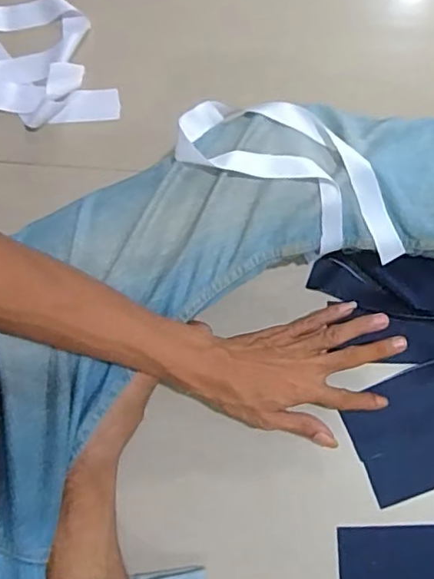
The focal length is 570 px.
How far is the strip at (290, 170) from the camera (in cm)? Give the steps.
Endpoints: (192, 109), (406, 252)
Actual span ≈ 22.1 cm
Span in the image = √((406 - 192)² + (252 - 109)²) = 257 px
Distance = focal length · actual span / span in the image = 570 · 22.1 / 257 = 49.0 cm
